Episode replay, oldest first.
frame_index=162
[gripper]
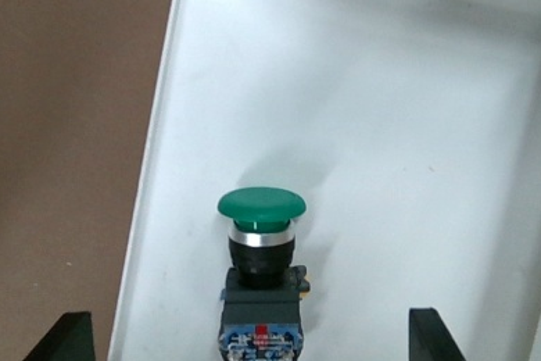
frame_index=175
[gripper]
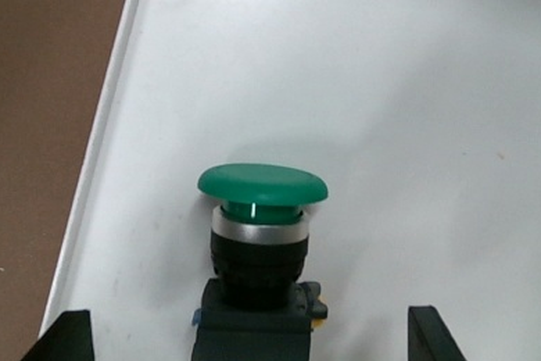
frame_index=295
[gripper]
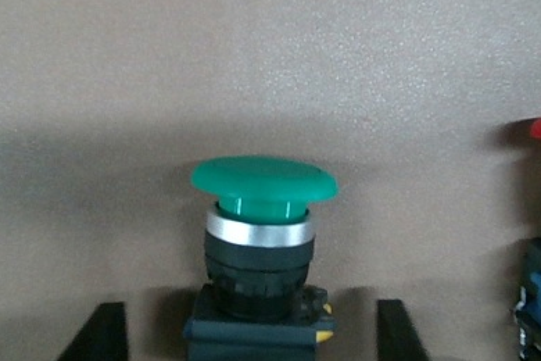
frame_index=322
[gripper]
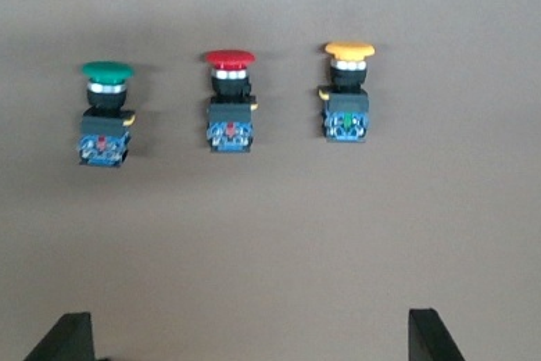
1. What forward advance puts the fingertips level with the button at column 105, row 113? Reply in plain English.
Looks like 25.7 centimeters.
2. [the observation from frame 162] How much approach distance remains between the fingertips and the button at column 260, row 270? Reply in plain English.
6.3 centimeters.
